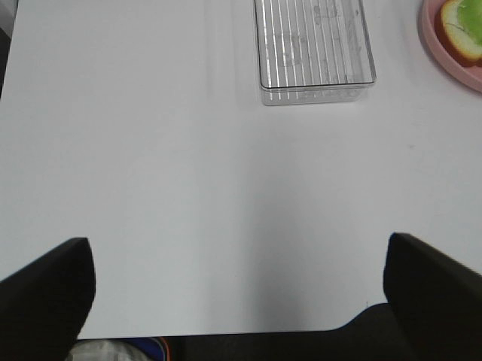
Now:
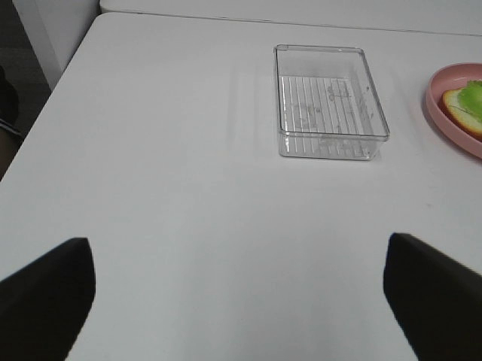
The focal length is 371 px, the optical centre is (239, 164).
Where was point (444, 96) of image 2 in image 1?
[443, 9]
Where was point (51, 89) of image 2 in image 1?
[9, 37]
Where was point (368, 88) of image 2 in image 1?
[357, 12]
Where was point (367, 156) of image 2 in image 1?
[353, 97]
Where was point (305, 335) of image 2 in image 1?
[292, 288]
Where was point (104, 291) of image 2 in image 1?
[112, 267]
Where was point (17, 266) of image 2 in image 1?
[29, 253]
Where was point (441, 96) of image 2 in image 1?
[439, 9]
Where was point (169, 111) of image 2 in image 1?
[141, 60]
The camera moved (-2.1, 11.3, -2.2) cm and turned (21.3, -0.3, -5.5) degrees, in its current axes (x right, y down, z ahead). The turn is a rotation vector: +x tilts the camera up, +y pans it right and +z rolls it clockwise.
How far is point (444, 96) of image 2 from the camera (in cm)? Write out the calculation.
Same point in image 1: (443, 9)
Lens distortion: small
Corrected for the turn = (443, 9) rotated by (-21.3, 0.3, 5.5) degrees = (438, 173)
Parallax in y = 173 - 96 = 77 px
Pixels from centre = 173 - 164 = 9 px
Depth = (focal length · move down - pixels from centre · move ahead) / parallax = (371 · 11.3 - 9 · (-2.2)) / 77 = (4192.3 - (-19.8)) / 77 = 4212.1 / 77 = 54.7 cm
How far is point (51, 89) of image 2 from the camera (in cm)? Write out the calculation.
Same point in image 1: (9, 37)
Lens distortion: small
Corrected for the turn = (9, 37) rotated by (-21.3, 0.3, 5.5) degrees = (32, 160)
Parallax in y = 160 - 89 = 71 px
Pixels from centre = 160 - 164 = -4 px
Depth = (focal length · move down - pixels from centre · move ahead) / parallax = (371 · 11.3 - (-4) · (-2.2)) / 71 = (4192.3 - 8.8) / 71 = 4183.5 / 71 = 58.9 cm
